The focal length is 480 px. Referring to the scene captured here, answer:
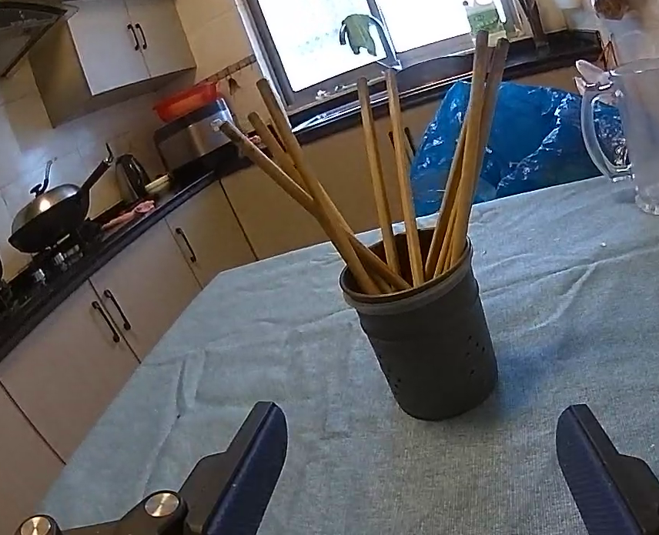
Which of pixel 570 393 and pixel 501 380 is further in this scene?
pixel 501 380

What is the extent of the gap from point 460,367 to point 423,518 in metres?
0.09

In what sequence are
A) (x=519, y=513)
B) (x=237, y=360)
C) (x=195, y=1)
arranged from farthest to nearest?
(x=195, y=1), (x=237, y=360), (x=519, y=513)

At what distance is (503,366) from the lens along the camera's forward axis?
1.014ft

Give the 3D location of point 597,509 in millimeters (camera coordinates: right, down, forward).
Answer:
(51, 49, 74)

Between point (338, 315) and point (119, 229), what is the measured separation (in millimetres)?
1145

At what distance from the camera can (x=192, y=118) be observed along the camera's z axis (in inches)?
65.72

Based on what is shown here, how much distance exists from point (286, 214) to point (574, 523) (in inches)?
64.92

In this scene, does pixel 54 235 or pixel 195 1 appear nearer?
pixel 54 235

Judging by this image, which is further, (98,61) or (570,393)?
(98,61)

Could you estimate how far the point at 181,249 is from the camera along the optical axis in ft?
5.04

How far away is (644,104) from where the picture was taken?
35.0cm

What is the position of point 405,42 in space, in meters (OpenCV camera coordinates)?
(0.301, -1.006, 1.929)

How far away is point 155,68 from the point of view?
1.89 meters

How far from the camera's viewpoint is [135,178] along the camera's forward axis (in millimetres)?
1867

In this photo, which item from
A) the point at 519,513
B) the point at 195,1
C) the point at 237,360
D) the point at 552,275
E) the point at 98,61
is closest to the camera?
the point at 519,513

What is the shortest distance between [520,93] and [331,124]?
2.883 feet

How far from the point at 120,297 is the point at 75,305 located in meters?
0.17

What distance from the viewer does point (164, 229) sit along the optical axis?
1.48 metres

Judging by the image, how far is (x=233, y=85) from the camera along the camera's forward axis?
214.9 centimetres

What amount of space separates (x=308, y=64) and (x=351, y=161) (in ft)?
2.76

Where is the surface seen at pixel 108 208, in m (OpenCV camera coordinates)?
(-0.972, -0.254, 1.893)

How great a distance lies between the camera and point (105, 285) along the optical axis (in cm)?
121.9
